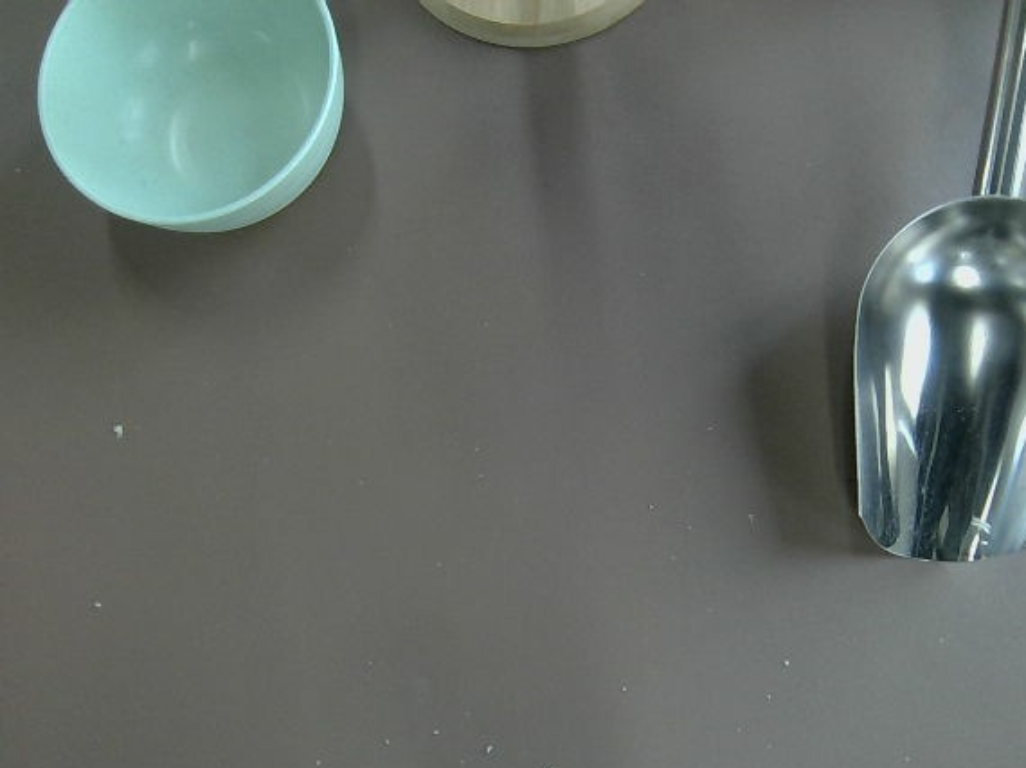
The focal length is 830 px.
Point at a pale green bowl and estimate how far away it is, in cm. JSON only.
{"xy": [189, 112], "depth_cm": 40.0}
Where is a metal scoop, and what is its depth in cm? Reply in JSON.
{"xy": [985, 304], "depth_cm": 34.4}
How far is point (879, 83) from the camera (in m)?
0.384
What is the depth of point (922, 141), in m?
0.379
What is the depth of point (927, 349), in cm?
34.6
